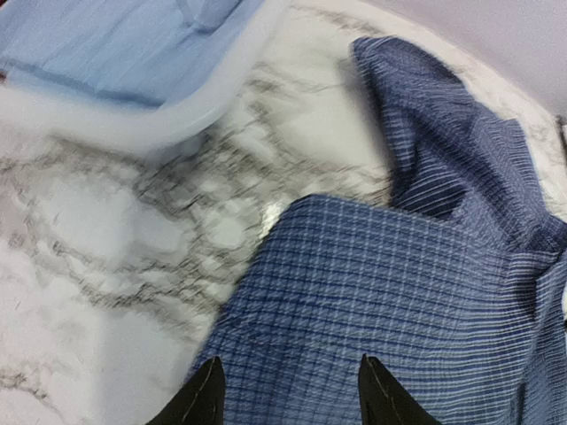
Input: What depth does the camera see the white slatted plastic basket @ column 177, row 115 at?
[A] 3.6 inches [B] 2.2 inches
Output: A
Input: Compute the depth of point column 336, row 312 in camera coordinates.
[A] 12.1 inches [B] 23.7 inches [C] 6.2 inches
Output: C
Input: how far is it the white slatted plastic basket @ column 177, row 115 to the light blue cloth @ column 115, row 44
[A] 5.3 inches [B] 2.4 inches [C] 1.1 inches
Output: A
